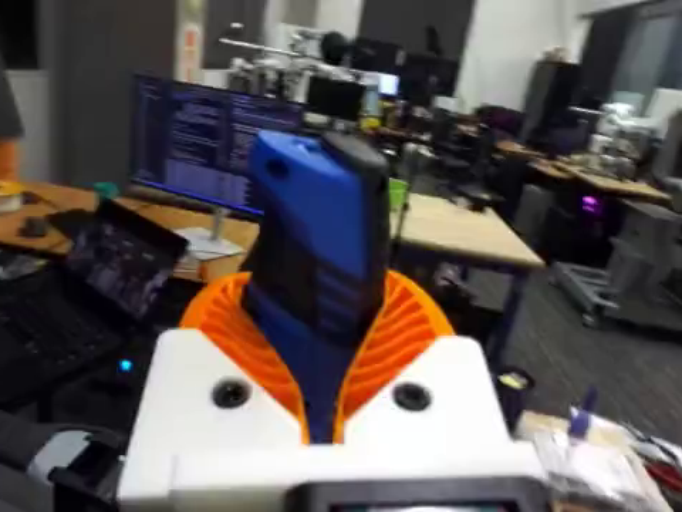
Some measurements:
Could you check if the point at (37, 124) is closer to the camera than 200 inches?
yes

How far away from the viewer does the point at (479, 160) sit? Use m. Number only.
5.502

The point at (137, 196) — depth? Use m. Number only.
2.017

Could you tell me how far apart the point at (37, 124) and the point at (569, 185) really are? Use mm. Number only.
4090

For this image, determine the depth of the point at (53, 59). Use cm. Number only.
268.6

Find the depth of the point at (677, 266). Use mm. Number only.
3669

